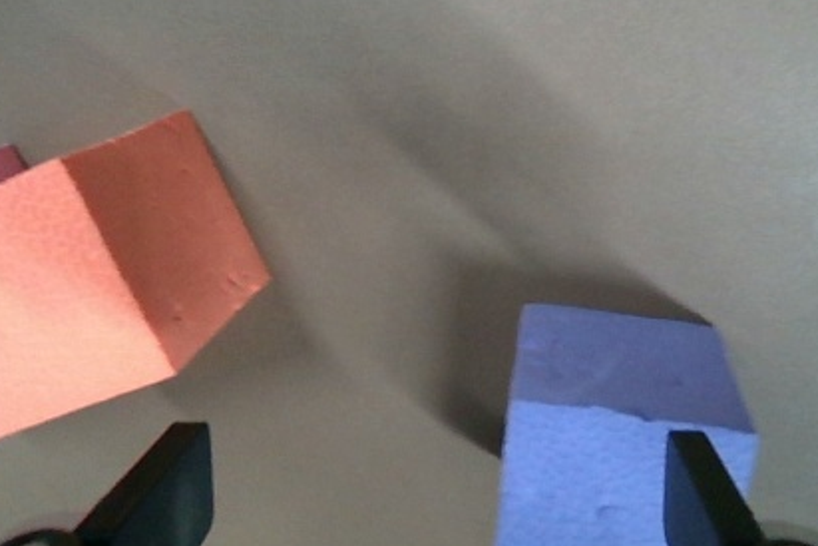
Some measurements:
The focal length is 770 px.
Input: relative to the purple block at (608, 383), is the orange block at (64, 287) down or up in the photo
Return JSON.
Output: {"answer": "up"}
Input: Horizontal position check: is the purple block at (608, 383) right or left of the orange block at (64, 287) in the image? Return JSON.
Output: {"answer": "right"}
